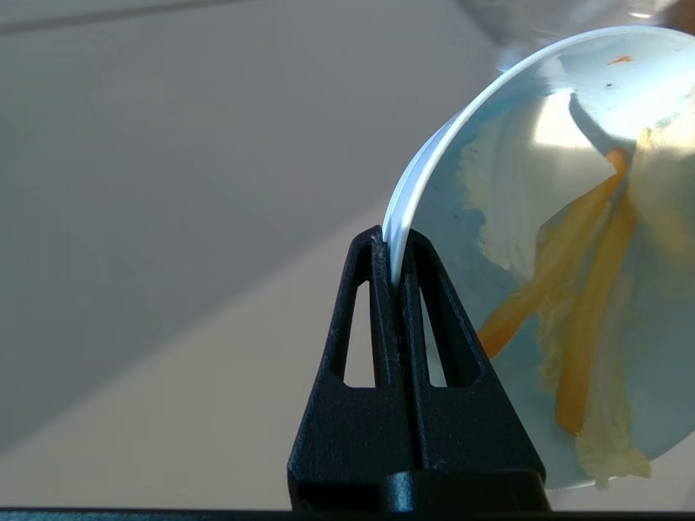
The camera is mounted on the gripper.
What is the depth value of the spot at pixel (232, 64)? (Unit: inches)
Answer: 13.3 inches
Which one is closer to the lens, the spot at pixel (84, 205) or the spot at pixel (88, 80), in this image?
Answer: the spot at pixel (84, 205)
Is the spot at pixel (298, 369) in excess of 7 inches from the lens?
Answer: yes
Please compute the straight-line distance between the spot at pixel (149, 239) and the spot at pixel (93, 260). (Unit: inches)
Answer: 1.1 inches
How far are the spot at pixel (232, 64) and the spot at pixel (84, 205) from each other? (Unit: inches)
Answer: 6.1 inches
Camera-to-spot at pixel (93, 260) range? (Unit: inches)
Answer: 9.1 inches
